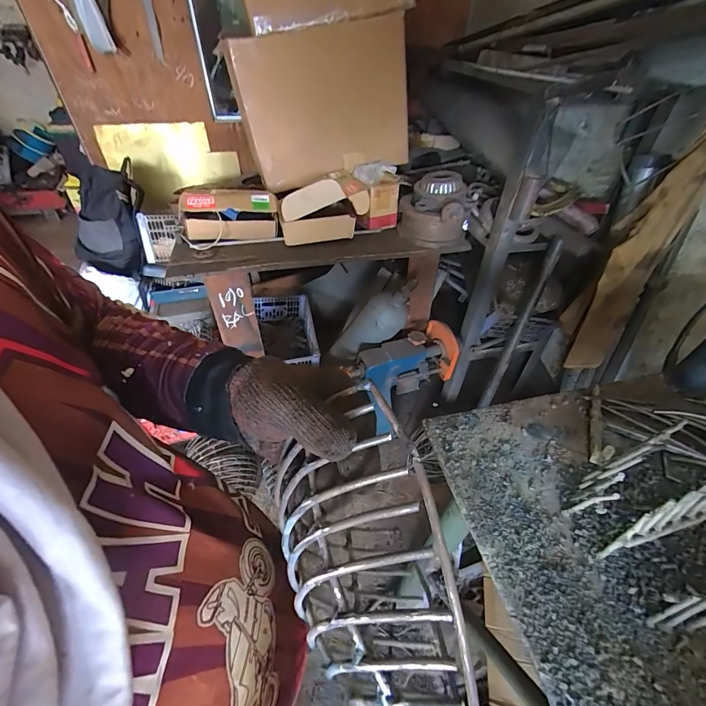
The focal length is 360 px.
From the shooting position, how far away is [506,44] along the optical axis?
1.028 meters

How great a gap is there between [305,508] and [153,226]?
60.89 inches

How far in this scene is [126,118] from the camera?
1.531 m

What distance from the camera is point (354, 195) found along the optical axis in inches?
41.24

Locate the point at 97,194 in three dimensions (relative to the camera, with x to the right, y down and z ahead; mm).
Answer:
(-1002, -621, 1406)

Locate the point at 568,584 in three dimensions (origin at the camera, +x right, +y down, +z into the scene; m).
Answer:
(0.215, 0.231, 0.358)

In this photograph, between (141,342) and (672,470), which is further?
(672,470)

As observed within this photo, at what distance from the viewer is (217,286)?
104.1 centimetres

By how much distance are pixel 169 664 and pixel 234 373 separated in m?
0.174

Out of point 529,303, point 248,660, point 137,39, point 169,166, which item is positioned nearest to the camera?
point 248,660

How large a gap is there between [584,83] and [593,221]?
0.480m

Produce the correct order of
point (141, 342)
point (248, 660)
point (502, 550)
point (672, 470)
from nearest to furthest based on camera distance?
point (248, 660) < point (141, 342) < point (502, 550) < point (672, 470)

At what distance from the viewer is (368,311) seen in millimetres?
1288

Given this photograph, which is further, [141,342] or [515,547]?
[515,547]

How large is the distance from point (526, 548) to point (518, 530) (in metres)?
0.018

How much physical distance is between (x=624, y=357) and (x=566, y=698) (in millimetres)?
1108

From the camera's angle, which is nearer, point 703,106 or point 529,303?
point 703,106

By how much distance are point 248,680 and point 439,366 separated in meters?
1.175

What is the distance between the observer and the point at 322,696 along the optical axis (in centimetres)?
93.2

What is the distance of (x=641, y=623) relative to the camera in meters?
0.338

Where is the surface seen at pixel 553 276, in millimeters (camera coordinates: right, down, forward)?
(714, -273, 1273)

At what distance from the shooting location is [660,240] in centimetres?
85.7

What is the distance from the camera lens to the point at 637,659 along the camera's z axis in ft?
1.050
